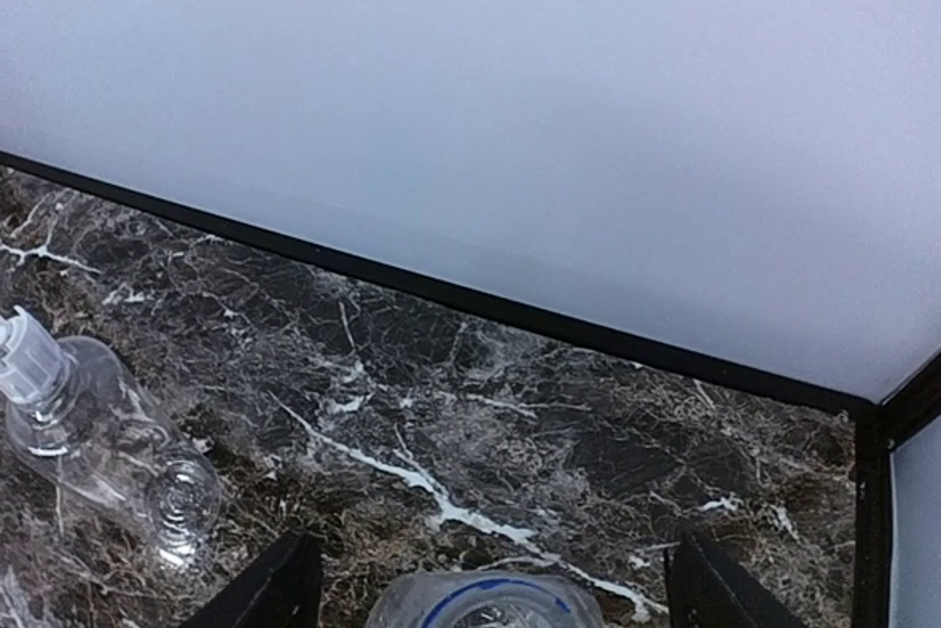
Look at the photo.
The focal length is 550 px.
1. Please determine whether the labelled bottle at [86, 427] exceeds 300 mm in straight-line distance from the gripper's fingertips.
no
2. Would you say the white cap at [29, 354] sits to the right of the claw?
no
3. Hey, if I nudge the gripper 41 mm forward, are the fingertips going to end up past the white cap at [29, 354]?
no
